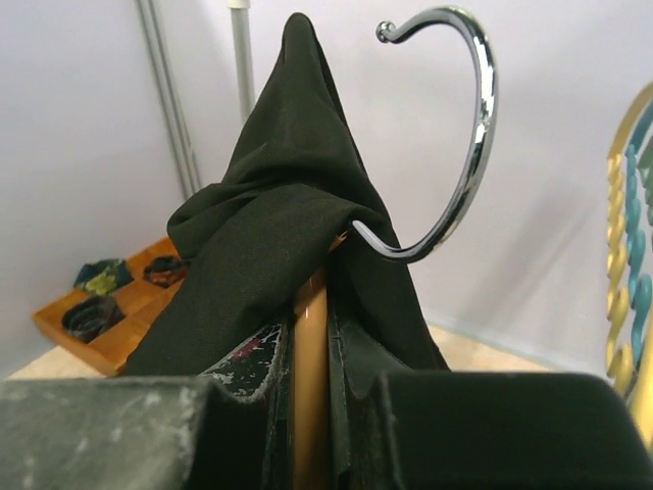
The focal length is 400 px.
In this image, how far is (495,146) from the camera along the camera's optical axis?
0.574 m

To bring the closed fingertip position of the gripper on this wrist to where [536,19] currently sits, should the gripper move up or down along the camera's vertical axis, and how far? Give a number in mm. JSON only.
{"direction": "up", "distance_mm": 294}

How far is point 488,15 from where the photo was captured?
1.634 ft

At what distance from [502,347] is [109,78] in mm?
862

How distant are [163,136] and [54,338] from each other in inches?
18.07

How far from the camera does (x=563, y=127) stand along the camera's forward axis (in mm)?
517

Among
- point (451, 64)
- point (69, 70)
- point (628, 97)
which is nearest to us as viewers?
point (628, 97)

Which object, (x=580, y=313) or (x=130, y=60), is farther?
(x=130, y=60)

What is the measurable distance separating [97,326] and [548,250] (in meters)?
0.748

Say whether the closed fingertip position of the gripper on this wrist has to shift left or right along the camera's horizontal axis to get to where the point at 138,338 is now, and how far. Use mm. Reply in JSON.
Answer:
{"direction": "left", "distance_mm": 338}

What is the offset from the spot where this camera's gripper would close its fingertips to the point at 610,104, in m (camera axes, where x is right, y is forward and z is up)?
(0.348, 0.329, 0.194)

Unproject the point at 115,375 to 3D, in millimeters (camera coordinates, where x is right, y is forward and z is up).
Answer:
(-329, 619, -198)

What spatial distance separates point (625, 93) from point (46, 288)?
3.169ft

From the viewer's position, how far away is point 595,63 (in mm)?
464

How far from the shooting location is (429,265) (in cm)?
73.0

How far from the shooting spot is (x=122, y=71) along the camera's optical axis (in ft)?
2.470

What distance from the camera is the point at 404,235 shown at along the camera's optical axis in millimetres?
734

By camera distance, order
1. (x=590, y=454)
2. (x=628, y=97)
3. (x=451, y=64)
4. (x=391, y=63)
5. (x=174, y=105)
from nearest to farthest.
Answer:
1. (x=590, y=454)
2. (x=628, y=97)
3. (x=451, y=64)
4. (x=391, y=63)
5. (x=174, y=105)

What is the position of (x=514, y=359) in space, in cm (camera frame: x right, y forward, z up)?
(31.3, 65.9, -18.5)

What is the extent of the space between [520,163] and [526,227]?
0.100m

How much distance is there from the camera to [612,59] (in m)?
0.454

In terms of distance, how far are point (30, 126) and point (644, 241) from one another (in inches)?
32.31

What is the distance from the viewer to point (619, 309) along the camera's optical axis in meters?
0.215

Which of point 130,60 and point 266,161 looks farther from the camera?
point 130,60

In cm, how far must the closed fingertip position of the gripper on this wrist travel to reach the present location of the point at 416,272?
62.9

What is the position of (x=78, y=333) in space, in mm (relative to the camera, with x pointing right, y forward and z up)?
(-418, 666, -143)

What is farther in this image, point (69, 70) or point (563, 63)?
point (69, 70)
